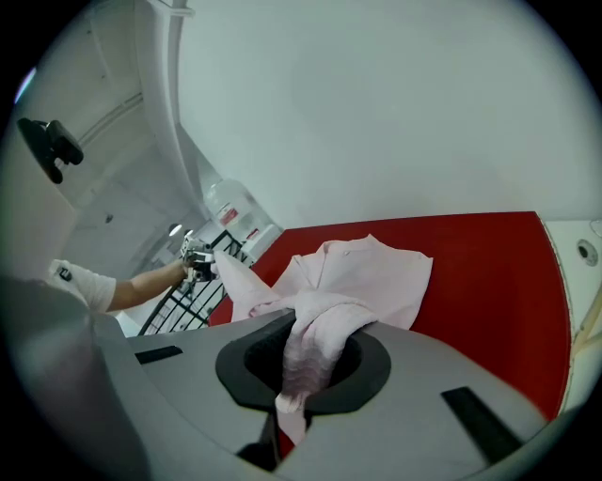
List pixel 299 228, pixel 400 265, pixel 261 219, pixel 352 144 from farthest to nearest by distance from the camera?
pixel 261 219
pixel 299 228
pixel 352 144
pixel 400 265

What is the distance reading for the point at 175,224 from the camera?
12.653 ft

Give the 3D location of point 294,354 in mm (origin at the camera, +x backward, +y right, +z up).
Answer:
(-78, -8, -76)

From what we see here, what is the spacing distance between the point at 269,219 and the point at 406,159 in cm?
93.4

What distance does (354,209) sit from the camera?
51.5cm

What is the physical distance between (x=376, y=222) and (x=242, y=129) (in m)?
0.696

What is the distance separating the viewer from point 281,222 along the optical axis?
38.41 inches

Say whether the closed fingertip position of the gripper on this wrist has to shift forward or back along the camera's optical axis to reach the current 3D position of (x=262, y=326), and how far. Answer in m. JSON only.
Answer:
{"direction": "back", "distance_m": 0.030}

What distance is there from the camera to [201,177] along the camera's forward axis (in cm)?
236.5

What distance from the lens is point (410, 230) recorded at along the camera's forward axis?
346 mm

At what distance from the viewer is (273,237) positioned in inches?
39.24

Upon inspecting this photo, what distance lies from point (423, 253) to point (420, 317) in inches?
5.92

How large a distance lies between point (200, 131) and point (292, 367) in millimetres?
1290

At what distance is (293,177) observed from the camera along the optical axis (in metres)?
0.581

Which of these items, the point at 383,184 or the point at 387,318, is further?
the point at 383,184

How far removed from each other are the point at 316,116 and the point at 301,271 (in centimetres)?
49.6

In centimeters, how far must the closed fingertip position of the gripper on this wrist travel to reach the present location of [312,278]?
34.2

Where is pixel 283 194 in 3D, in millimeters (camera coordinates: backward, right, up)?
(-723, -125, 232)

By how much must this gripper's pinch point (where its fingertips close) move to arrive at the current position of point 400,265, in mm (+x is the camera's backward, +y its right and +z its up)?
(-171, 211, -5)

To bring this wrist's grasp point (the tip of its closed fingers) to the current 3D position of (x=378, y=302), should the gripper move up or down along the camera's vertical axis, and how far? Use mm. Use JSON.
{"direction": "down", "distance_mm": 75}

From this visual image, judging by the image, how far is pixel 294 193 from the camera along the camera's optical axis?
2.152ft

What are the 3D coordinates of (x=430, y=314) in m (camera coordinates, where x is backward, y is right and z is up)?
(-0.184, 0.214, -0.131)

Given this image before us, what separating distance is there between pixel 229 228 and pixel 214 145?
23.07 inches

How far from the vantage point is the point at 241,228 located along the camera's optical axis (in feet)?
3.047

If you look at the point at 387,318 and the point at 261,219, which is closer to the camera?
the point at 387,318

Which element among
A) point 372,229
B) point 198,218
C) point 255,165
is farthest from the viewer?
point 198,218

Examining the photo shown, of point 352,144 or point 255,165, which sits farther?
point 255,165
